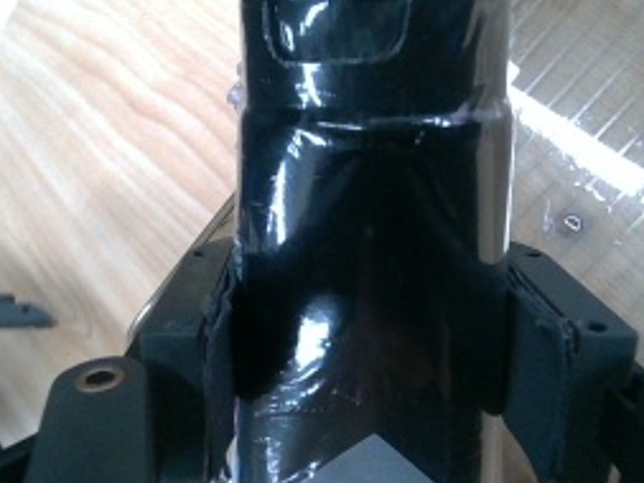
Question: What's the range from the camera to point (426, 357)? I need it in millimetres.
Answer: 75

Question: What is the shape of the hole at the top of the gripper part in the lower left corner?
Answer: It is round.

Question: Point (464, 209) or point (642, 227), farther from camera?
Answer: point (642, 227)

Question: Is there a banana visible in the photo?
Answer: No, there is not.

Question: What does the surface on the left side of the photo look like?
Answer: Light wood with visible grain.

